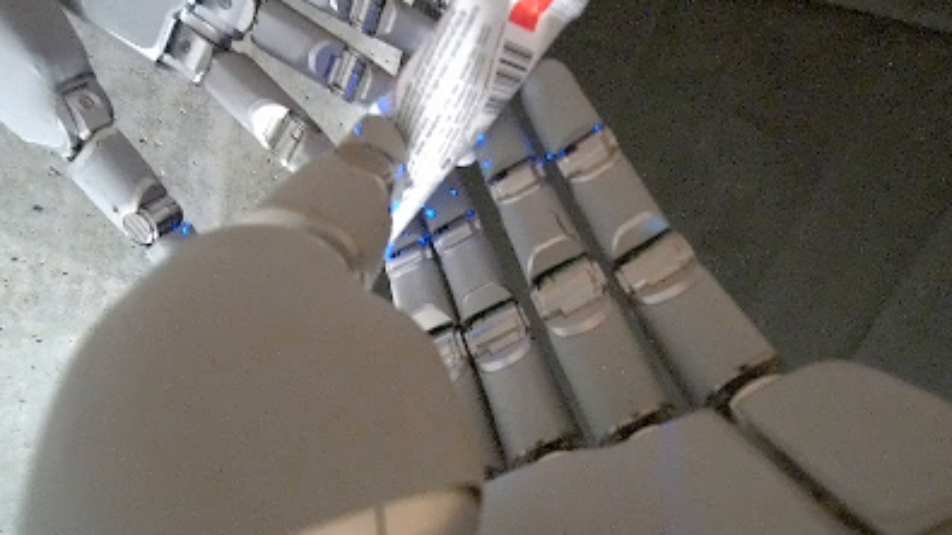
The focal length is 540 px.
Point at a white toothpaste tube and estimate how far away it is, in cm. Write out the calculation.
Position in the image: (509, 13)
Opposite edges: (415, 54), (494, 117)
Size in the image = sqrt((494 - 415)^2 + (117 - 54)^2) = 101 px
Physical size ≈ 2.3 cm
Distance = focal length * physical size / size in the image = 540 * 2.3 / 101 = 12.3 cm
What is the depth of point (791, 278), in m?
0.456
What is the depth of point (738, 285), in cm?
48.7
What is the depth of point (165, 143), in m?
0.703
